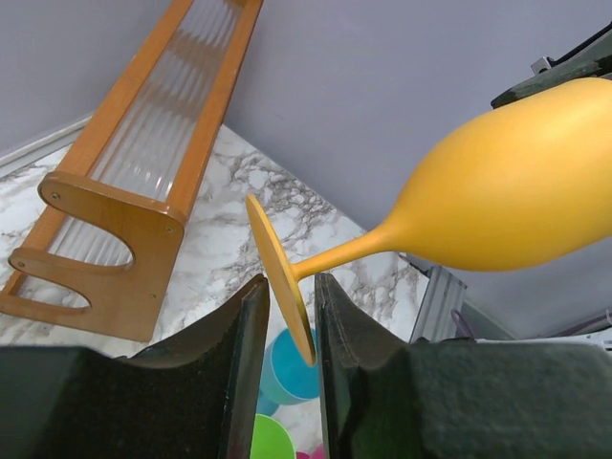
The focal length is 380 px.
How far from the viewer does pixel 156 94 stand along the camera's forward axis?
0.398 m

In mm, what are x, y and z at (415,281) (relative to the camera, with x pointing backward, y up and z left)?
(-818, -103, -231)

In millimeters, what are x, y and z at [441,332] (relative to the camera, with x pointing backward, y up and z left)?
(-767, -201, -271)

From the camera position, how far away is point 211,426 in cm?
6.4

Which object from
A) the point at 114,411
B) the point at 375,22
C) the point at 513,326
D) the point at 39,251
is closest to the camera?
the point at 114,411

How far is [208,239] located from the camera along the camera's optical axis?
0.656 m

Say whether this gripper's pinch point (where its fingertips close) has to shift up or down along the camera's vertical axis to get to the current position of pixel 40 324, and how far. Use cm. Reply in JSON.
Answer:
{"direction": "down", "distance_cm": 9.8}

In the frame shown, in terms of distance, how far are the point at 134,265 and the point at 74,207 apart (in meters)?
0.083

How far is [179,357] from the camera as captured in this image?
0.068 m

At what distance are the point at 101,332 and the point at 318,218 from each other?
17.92 inches

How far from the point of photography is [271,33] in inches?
27.97

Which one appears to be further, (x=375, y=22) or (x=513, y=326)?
(x=513, y=326)

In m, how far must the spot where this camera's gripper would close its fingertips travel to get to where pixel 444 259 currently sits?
0.071

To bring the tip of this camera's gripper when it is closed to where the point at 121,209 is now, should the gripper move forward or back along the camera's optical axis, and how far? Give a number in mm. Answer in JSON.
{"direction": "forward", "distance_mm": 141}

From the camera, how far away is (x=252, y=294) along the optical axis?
11.6cm

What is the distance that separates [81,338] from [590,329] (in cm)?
91.1

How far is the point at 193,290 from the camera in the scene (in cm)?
59.5

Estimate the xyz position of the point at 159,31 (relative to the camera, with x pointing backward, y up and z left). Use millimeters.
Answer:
(-434, 238, 176)

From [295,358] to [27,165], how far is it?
52.0 cm

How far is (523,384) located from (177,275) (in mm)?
611

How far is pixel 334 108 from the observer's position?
750mm

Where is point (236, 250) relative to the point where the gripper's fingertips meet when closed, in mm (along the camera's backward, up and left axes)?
(-520, -9, 123)

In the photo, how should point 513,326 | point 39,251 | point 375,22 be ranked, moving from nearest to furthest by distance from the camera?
point 39,251 < point 375,22 < point 513,326

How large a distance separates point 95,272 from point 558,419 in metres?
0.418

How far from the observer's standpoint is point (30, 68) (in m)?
0.539

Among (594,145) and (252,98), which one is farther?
(252,98)
